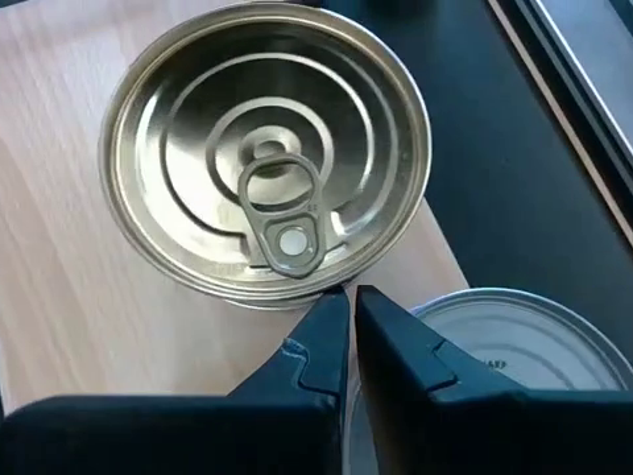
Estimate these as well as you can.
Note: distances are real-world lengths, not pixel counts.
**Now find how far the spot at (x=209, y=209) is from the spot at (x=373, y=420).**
It comes to 6.9 centimetres.

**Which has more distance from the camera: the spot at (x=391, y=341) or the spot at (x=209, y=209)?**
Looks like the spot at (x=209, y=209).

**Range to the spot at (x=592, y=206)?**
About 36.0 centimetres from the camera.

